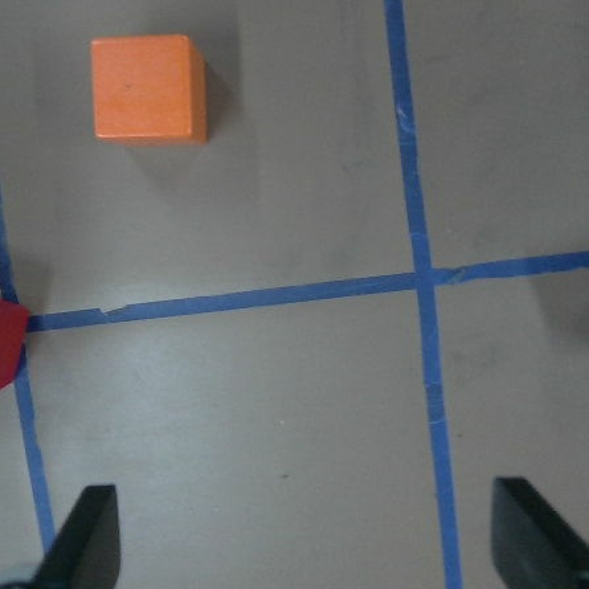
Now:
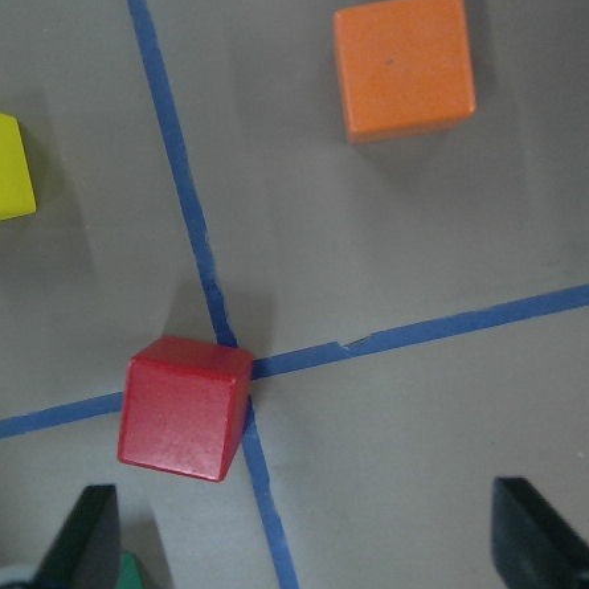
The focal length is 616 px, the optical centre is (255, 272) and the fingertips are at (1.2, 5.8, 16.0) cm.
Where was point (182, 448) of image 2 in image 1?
out of view
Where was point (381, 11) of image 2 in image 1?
[125, 44]
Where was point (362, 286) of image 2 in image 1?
[123, 265]
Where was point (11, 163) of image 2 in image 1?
out of view
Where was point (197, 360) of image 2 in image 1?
out of view
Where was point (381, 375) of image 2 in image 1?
[133, 339]
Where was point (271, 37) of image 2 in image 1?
[67, 48]
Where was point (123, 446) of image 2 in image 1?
out of view
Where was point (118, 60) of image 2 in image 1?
out of view
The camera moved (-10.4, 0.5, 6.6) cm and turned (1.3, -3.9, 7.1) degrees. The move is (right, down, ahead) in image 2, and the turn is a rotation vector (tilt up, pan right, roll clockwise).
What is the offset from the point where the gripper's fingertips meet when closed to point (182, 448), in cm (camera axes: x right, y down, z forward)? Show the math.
In image 1: out of view, so can't triangulate
Estimated depth ≈ 26.8 cm
Right of the camera = (x - centre x) * depth / focal length = (182 - 255) * 26.8 / 616 = -3.2 cm
Down from the camera = (y - centre y) * depth / focal length = (448 - 272) * 26.8 / 616 = 7.7 cm
Offset = (right, down, depth) - fingertips = (-3.2, 7.7, 26.8) - (1.2, 5.8, 16.0) = (-4.4, 1.9, 10.8) cm
If I closed now, would that point be between the fingertips? no
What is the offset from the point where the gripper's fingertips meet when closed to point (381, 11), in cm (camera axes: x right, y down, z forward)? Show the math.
In image 1: (125, 44)
Lens distortion: small
Corrected for the turn = (125, 44) rotated by (-1.3, 3.9, -7.1) degrees = (143, 77)
Disparity in x = 143 - 381 = -238 px
Pixels from centre = 143 - 255 = -112 px
Depth = (focal length * move right - pixels from centre * move ahead) / disparity = (616 * (-10.4) - (-112) * 6.6) / (-238) = (-6406.4 - (-739.2)) / (-238) = -5667.2 / (-238) = 23.8 cm
Right of the camera = (x - centre x) * depth / focal length = (381 - 255) * 23.8 / 616 = 4.9 cm
Down from the camera = (y - centre y) * depth / focal length = (11 - 272) * 23.8 / 616 = -10.1 cm
Offset = (right, down, depth) - fingertips = (4.9, -10.1, 23.8) - (1.2, 5.8, 16.0) = (3.7, -15.9, 7.8) cm
If I closed now, would that point be between the fingertips? no
